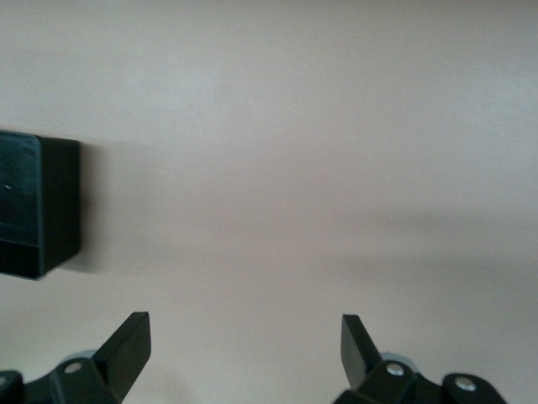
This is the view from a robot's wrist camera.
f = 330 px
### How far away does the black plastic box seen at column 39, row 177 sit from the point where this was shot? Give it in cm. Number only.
50.9

